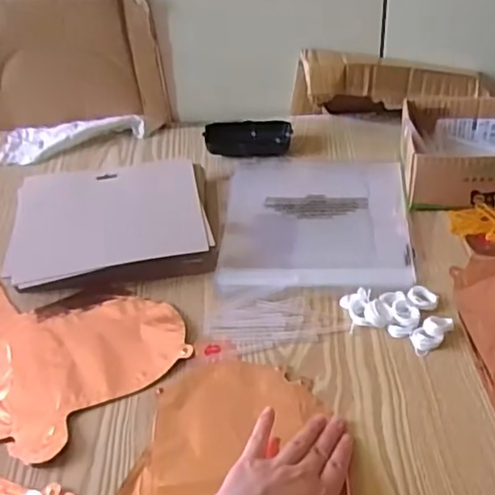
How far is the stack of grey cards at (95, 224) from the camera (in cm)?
63.7
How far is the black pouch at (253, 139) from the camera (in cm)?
75.3
